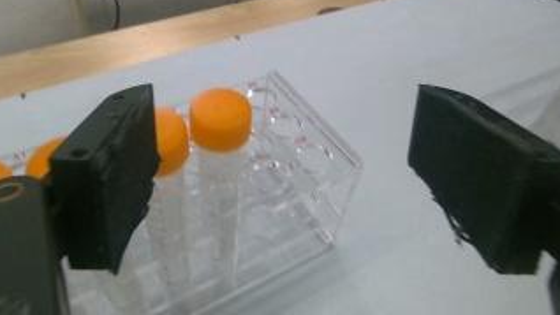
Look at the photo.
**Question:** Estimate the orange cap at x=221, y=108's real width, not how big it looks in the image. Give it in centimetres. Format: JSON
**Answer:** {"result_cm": 1.9}

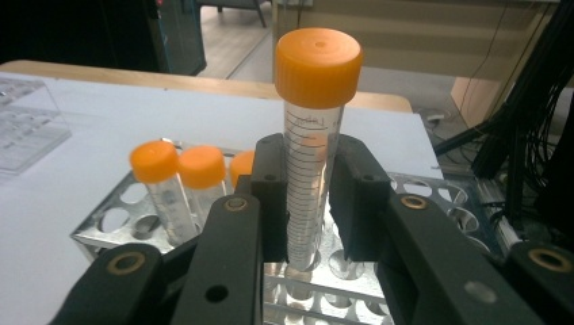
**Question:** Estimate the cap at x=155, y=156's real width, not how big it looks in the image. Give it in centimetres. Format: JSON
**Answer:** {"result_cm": 2.0}

